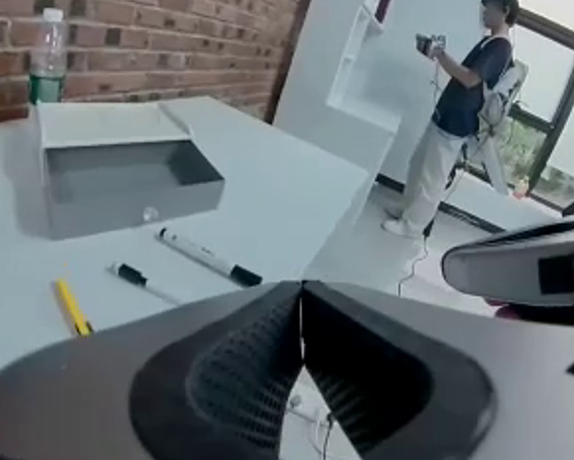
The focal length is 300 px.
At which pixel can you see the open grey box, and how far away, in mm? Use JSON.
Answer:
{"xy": [127, 182], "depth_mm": 427}

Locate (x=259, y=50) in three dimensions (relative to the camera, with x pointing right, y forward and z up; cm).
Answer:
(-12.0, 108.1, 74.1)

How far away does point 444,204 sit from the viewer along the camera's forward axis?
2.58m

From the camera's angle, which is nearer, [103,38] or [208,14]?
[103,38]

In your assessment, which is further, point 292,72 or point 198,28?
point 292,72

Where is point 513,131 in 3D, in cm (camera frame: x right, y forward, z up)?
(204.0, 217.4, 74.1)

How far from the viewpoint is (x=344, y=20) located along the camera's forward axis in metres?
1.08

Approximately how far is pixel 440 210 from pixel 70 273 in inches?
111.67

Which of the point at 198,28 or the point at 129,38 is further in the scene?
the point at 198,28

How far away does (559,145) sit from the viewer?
205.8cm

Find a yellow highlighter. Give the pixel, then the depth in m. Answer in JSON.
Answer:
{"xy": [73, 308], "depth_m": 0.266}

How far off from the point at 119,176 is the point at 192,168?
120mm

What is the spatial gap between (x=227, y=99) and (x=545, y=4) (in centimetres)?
264.6

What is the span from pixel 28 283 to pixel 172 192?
201mm

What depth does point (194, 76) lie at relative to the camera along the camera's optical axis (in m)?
0.85

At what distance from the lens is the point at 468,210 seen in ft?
8.29

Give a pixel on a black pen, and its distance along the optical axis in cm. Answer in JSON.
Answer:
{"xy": [141, 281], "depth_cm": 31.8}

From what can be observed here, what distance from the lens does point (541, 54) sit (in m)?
1.71

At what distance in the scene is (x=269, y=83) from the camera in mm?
1316

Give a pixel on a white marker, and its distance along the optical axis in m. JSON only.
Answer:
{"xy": [212, 257], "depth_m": 0.376}

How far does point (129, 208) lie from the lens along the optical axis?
0.35m
